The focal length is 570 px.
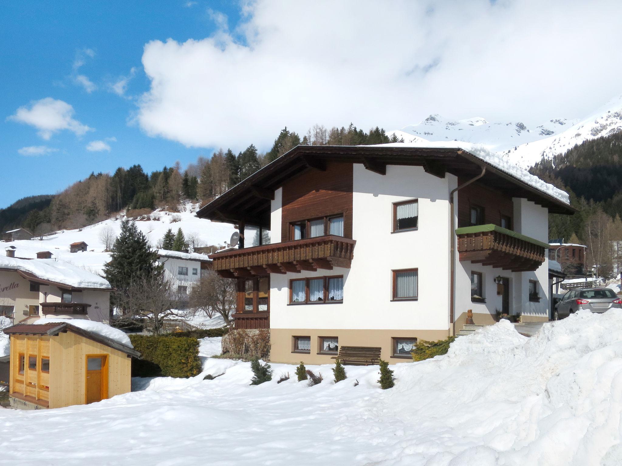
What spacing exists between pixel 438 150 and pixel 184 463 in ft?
41.0

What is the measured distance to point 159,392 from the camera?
796 inches

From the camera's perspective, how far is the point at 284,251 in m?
23.0

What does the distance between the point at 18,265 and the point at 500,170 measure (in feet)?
121

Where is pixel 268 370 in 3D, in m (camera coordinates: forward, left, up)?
(19.67, 1.48, -4.75)

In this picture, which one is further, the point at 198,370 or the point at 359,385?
the point at 198,370

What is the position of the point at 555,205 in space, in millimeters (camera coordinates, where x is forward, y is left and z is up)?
(25750, -11039, 1240)

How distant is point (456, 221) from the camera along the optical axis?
2000cm

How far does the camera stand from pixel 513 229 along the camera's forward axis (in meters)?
24.3

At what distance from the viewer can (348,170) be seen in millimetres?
22719

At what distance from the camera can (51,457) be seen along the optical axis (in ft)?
39.1

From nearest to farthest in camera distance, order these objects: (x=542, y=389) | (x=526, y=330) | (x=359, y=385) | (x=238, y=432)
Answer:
(x=542, y=389) → (x=238, y=432) → (x=359, y=385) → (x=526, y=330)

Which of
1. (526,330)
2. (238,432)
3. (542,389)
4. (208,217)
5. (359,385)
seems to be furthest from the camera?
(208,217)

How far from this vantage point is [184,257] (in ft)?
237

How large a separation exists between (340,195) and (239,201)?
5936mm

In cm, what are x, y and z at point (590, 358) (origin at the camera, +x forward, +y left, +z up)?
(795, -390, -175)

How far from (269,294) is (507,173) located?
1133 cm

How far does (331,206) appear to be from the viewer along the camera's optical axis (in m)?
23.3

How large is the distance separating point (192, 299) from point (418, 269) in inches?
1407

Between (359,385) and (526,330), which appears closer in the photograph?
(359,385)

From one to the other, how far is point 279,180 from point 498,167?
949 centimetres

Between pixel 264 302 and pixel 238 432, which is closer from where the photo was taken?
pixel 238 432

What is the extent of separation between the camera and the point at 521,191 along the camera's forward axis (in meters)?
23.5
